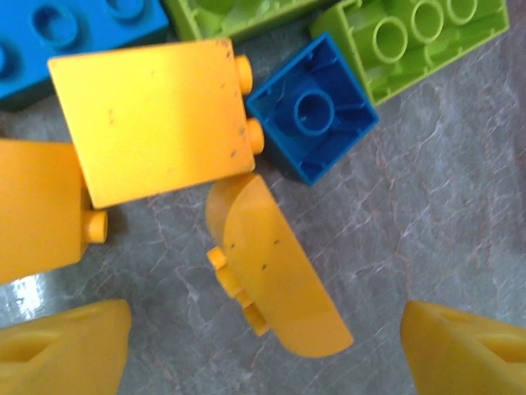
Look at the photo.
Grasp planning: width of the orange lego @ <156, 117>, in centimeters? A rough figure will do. 4 centimeters
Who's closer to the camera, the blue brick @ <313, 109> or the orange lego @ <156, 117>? the orange lego
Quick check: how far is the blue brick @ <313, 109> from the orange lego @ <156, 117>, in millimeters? 51 millimeters
